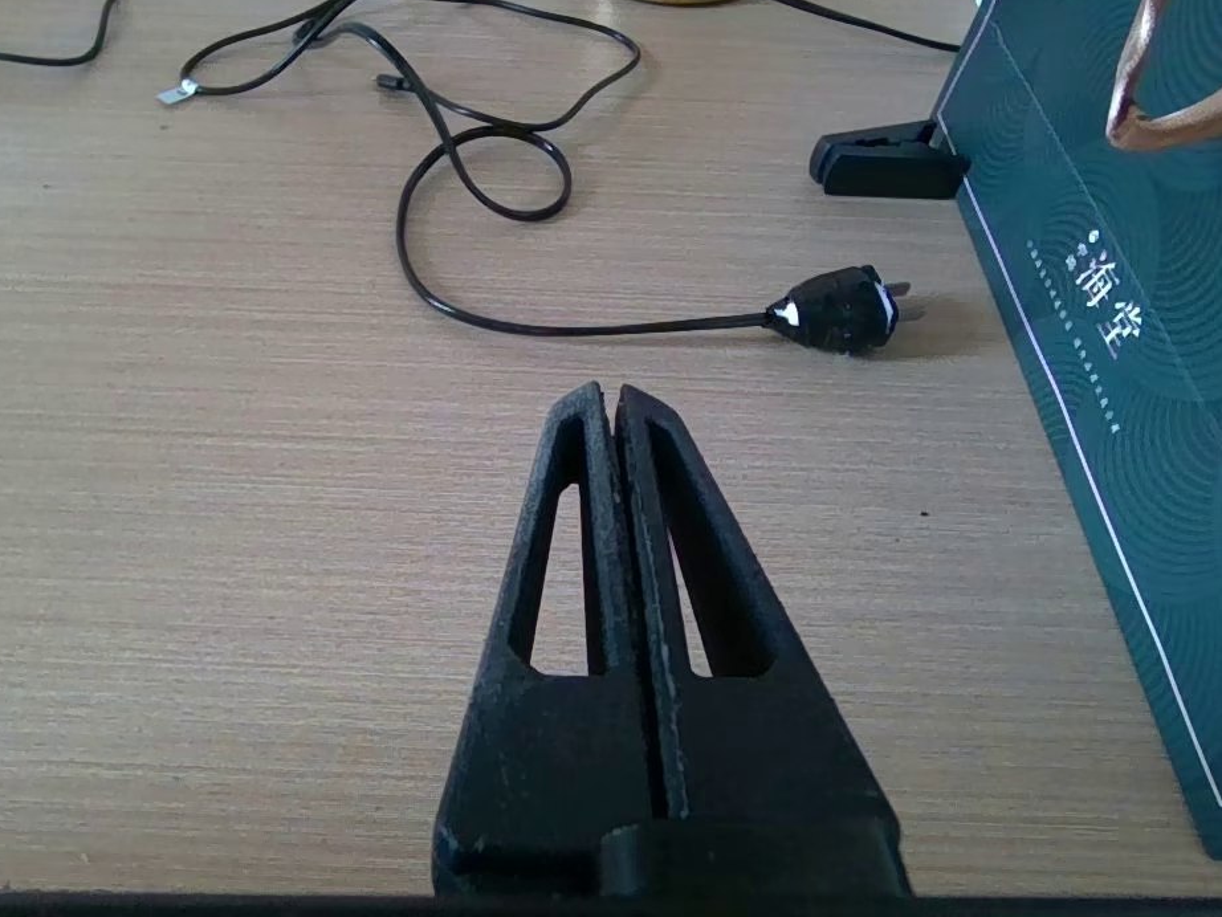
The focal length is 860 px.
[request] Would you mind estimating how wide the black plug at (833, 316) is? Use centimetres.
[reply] 3.4 centimetres
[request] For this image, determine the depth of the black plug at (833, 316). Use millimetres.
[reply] 338 millimetres
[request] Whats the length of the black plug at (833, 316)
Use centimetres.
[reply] 4.9 centimetres
